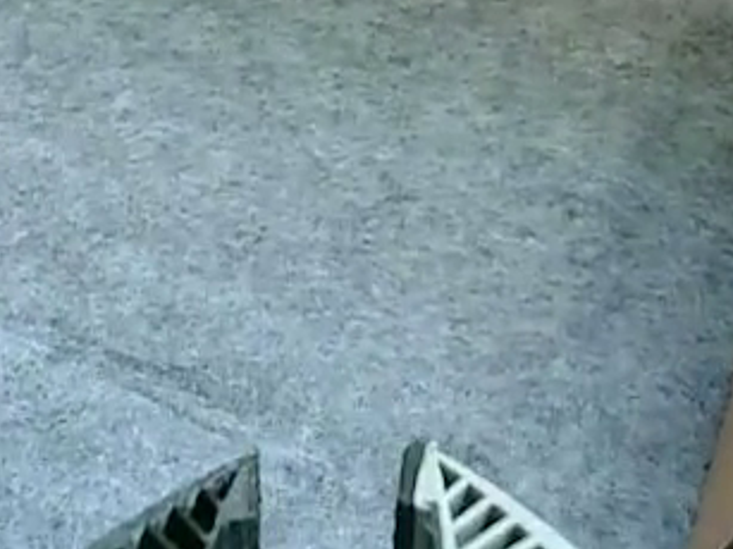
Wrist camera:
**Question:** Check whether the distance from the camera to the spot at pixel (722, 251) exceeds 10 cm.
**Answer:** Yes.

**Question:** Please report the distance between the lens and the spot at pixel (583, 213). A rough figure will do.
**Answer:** 28 cm.

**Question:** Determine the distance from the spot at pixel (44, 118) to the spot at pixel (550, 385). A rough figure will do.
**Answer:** 14 cm.

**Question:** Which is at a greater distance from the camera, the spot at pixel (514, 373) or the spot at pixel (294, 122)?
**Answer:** The spot at pixel (294, 122).

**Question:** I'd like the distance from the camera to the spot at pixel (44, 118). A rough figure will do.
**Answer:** 26 cm.

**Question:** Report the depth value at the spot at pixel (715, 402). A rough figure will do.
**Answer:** 25 cm.

